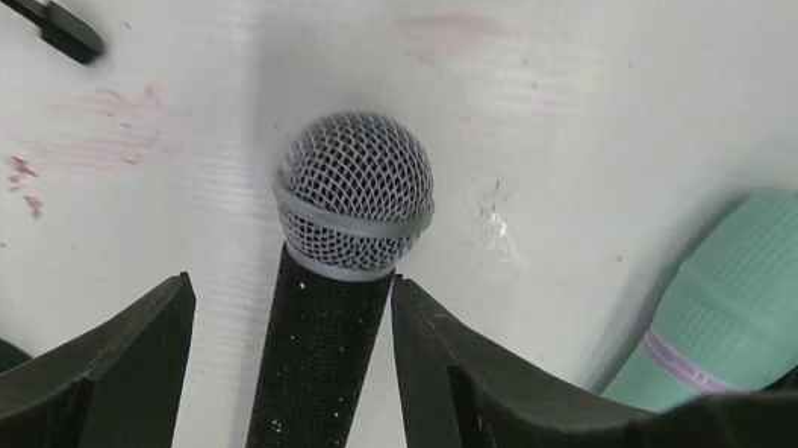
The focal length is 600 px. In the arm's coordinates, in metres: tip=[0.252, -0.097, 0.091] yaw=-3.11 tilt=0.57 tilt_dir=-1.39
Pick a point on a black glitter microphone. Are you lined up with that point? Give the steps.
Black glitter microphone: at (352, 189)
Where the gripper would land: (303, 258)
Error right in the picture ≈ 0.014 m
Error up in the picture ≈ 0.021 m
Picture right, in the arm's axes = (cos(yaw), sin(yaw)) = (cos(-3.11), sin(-3.11)) = (-1.000, -0.032)
Picture up, in the arm's axes = (-sin(yaw), cos(yaw)) = (0.032, -1.000)
Move = error right × picture right + error up × picture up = 0.014 × (-1.000, -0.032) + 0.021 × (0.032, -1.000) = (-0.013, -0.021) m
Goal = tip + move = (0.252, -0.097) + (-0.013, -0.021) = (0.239, -0.118) m
Length of the move = √((-0.013)² + (-0.021)²) = 0.025 m
Lined up (within 0.02 m)? 0.025 ≥ 0.02, so no
